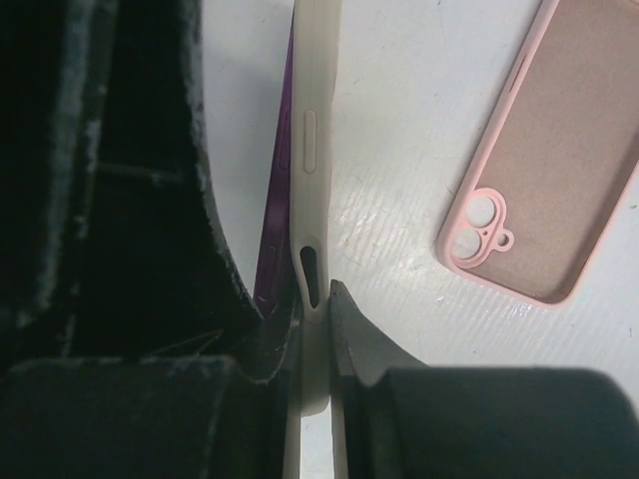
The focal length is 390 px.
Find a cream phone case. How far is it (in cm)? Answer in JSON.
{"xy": [316, 22], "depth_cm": 9.9}
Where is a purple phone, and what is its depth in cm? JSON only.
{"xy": [274, 273], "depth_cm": 12.4}
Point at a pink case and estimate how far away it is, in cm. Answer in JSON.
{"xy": [553, 165], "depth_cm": 19.0}
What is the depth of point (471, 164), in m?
0.188
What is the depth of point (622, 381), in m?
0.213
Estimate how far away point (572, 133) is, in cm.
18.8
